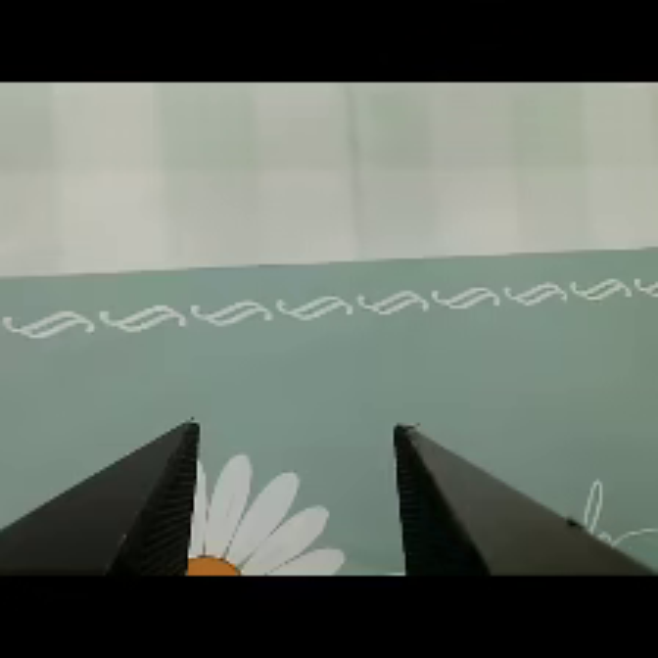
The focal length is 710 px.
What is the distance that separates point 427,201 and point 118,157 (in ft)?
0.423

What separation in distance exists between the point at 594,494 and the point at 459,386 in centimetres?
8.4

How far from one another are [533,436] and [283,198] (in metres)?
0.152

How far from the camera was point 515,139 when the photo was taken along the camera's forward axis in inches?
12.47

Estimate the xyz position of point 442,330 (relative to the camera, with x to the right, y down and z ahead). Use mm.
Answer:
(58, -4, 305)

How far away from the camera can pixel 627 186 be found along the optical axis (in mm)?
332

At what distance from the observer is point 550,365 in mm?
319

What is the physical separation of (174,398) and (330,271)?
3.21 inches

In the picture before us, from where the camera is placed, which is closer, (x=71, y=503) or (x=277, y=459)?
(x=71, y=503)

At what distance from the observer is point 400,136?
11.90 inches

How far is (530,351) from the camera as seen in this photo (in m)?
0.316

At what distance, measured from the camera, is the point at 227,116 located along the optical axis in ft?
0.928

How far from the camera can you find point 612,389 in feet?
1.072

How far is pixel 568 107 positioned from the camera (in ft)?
1.064

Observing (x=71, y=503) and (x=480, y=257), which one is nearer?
(x=71, y=503)

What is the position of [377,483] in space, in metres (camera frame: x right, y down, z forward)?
(0.029, 0.060, 0.294)

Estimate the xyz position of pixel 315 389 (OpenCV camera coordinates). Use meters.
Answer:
(0.004, 0.020, 0.289)

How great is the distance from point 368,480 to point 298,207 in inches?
4.60

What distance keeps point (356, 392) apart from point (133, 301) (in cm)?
9.7

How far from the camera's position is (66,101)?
267 millimetres
